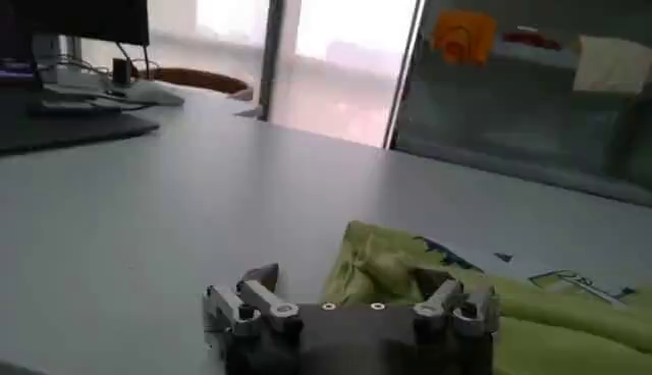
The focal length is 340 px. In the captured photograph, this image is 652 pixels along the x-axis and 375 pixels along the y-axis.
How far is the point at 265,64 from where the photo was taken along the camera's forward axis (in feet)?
5.767

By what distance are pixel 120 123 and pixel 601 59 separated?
4.147 ft

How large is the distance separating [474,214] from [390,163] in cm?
19.0

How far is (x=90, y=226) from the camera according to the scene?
235 mm

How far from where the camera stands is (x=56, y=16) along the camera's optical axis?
2.304ft

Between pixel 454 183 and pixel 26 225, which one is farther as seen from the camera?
pixel 454 183

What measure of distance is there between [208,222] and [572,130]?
1615mm

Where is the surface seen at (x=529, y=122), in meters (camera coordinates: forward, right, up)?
(1.416, 0.857, 0.292)

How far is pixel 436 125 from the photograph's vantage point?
1.484m

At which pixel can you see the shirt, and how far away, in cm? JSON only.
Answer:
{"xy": [531, 317], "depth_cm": 22.4}

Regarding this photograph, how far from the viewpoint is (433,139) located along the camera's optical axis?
122.6 centimetres

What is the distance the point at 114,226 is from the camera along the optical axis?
24.0 centimetres

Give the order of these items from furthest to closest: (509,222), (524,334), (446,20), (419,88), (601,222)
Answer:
(419,88)
(446,20)
(601,222)
(509,222)
(524,334)

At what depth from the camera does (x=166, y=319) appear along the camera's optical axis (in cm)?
17.2

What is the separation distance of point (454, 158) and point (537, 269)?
90.2 cm

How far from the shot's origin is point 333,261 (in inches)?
9.88

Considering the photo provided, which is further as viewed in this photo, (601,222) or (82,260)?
(601,222)

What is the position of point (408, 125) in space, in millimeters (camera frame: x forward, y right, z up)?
(1405, 338, 275)
